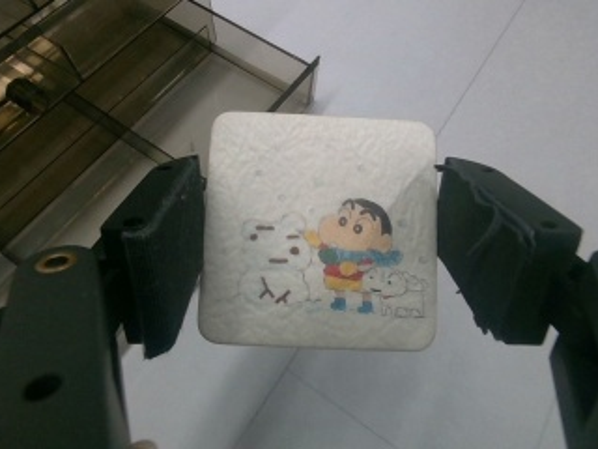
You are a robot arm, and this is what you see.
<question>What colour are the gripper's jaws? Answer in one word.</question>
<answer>Black</answer>
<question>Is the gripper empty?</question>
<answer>No, it's holding something.</answer>
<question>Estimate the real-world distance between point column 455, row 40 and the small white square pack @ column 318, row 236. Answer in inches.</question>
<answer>approx. 8.0 inches</answer>
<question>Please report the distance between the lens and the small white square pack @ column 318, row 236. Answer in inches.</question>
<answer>approx. 3.6 inches</answer>
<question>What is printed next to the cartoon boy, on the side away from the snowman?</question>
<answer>A small white cartoon dog is next to the boy.</answer>
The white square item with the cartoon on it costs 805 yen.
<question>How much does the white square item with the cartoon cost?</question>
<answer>805 yen</answer>
